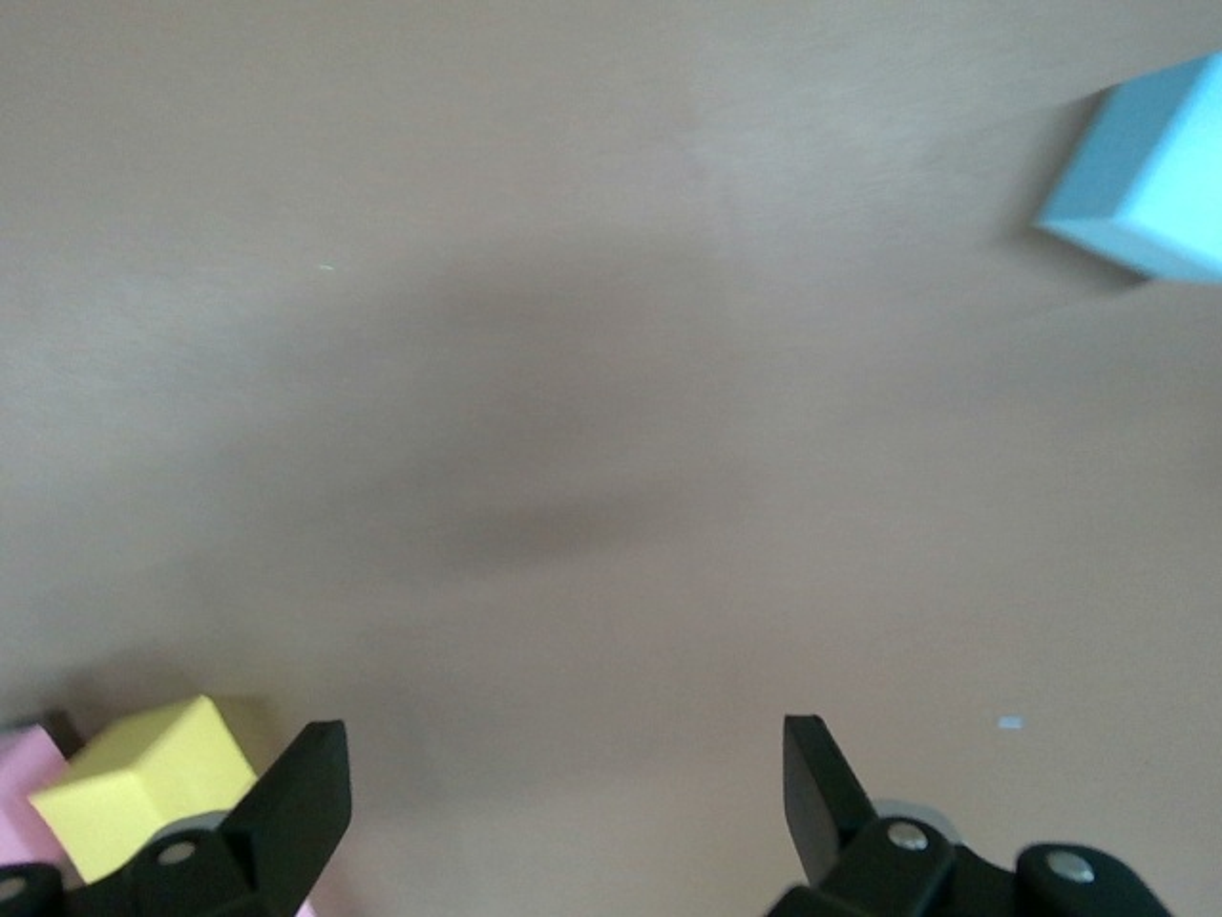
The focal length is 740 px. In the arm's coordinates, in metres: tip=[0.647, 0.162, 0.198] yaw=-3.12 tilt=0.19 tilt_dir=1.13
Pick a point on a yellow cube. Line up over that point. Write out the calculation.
Yellow cube: at (163, 765)
Spot straight below the gripper: (623, 468)
Offset right in the image ≈ -0.232 m
Offset up in the image ≈ -0.145 m
Image right, in the arm's axes = (cos(yaw), sin(yaw)) = (cos(-3.12), sin(-3.12)) = (-1.000, -0.022)
Image up, in the arm's axes = (-sin(yaw), cos(yaw)) = (0.022, -1.000)
Move = offset right × image right + offset up × image up = -0.232 × (-1.000, -0.022) + (-0.145) × (0.022, -1.000) = (0.229, 0.150) m
Goal = tip + move = (0.647, 0.162) + (0.229, 0.150) = (0.876, 0.312) m
Length of the move = √(0.229² + 0.150²) = 0.274 m
Lined up before the move (within 0.02 m)? 0.274 ≥ 0.02, so no
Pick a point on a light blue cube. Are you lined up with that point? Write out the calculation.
Light blue cube: at (1135, 199)
Spot straight below the gripper: (623, 468)
Offset right in the image ≈ 0.185 m
Offset up in the image ≈ 0.117 m
Image right, in the arm's axes = (cos(yaw), sin(yaw)) = (cos(-3.12), sin(-3.12)) = (-1.000, -0.022)
Image up, in the arm's axes = (-sin(yaw), cos(yaw)) = (0.022, -1.000)
Move = offset right × image right + offset up × image up = 0.185 × (-1.000, -0.022) + 0.117 × (0.022, -1.000) = (-0.182, -0.121) m
Goal = tip + move = (0.647, 0.162) + (-0.182, -0.121) = (0.465, 0.041) m
Length of the move = √((-0.182)² + (-0.121)²) = 0.219 m
Lined up (within 0.02 m)? 0.219 ≥ 0.02, so no
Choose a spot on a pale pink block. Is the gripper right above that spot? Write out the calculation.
Pale pink block: at (31, 763)
Spot straight below the gripper: (623, 468)
Offset right in the image ≈ -0.334 m
Offset up in the image ≈ -0.170 m
Image right, in the arm's axes = (cos(yaw), sin(yaw)) = (cos(-3.12), sin(-3.12)) = (-1.000, -0.022)
Image up, in the arm's axes = (-sin(yaw), cos(yaw)) = (0.022, -1.000)
Move = offset right × image right + offset up × image up = -0.334 × (-1.000, -0.022) + (-0.170) × (0.022, -1.000) = (0.330, 0.177) m
Goal = tip + move = (0.647, 0.162) + (0.330, 0.177) = (0.977, 0.339) m
Length of the move = √(0.330² + 0.177²) = 0.374 m
Lined up (within 0.02 m)? 0.374 ≥ 0.02, so no
